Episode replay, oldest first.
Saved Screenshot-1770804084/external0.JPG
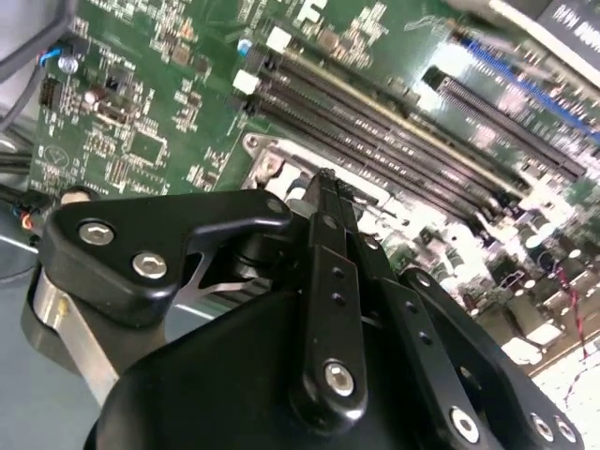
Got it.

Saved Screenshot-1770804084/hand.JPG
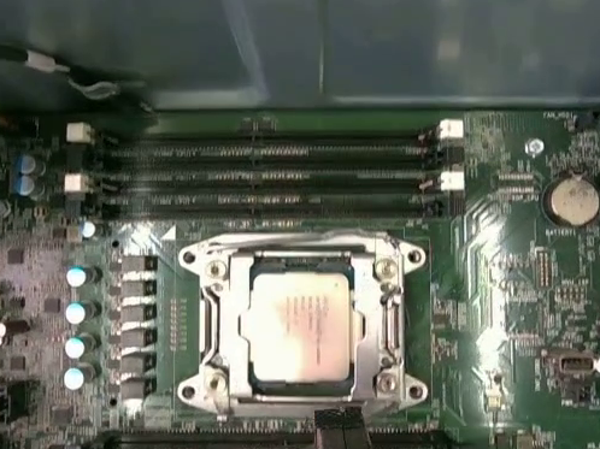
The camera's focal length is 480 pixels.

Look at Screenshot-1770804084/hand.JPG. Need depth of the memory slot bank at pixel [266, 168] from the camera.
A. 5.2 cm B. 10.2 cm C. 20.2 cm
C

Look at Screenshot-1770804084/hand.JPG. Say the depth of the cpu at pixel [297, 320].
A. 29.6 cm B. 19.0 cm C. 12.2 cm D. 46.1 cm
B

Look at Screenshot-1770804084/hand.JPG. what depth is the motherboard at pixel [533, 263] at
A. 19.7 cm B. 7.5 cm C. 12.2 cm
A

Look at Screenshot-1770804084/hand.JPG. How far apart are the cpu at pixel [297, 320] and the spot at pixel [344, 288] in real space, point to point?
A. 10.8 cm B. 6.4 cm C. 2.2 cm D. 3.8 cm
C

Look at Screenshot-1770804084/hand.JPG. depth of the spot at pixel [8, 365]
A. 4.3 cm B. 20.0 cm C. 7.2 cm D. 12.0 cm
B

